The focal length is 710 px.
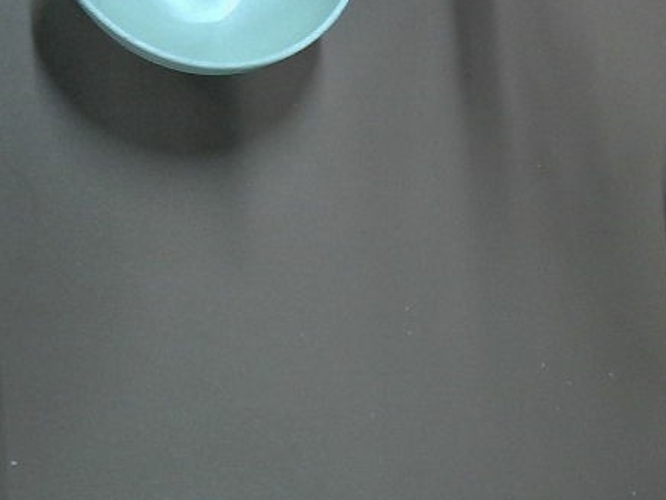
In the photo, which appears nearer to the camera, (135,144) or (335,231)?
(135,144)

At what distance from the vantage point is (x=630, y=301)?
39.9 centimetres

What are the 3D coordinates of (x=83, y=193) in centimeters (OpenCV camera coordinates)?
(-11.1, -2.5, 30.7)

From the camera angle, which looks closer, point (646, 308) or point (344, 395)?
point (344, 395)

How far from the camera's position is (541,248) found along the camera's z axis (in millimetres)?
383

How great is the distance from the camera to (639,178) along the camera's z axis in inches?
16.06

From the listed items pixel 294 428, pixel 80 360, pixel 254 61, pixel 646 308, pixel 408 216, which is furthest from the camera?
pixel 646 308

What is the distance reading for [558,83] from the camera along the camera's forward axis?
395 mm

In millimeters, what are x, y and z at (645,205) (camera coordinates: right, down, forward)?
(176, -25, 408)

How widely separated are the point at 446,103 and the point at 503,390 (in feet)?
0.496

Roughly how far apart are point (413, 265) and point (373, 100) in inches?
3.38

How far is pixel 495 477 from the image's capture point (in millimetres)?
365

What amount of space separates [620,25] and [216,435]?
0.319 m

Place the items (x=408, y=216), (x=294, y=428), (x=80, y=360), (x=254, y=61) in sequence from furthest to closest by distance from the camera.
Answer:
1. (x=408, y=216)
2. (x=294, y=428)
3. (x=80, y=360)
4. (x=254, y=61)

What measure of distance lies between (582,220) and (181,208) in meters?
0.218

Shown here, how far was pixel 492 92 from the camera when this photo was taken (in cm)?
38.1

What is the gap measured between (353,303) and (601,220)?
0.153 metres

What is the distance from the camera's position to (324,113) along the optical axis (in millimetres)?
348

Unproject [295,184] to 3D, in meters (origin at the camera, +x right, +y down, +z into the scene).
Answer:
(-0.018, -0.032, 0.340)

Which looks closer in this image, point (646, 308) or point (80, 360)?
point (80, 360)

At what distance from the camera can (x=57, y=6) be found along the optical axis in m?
0.308

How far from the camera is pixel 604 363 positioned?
0.391m

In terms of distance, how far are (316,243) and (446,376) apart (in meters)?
0.094
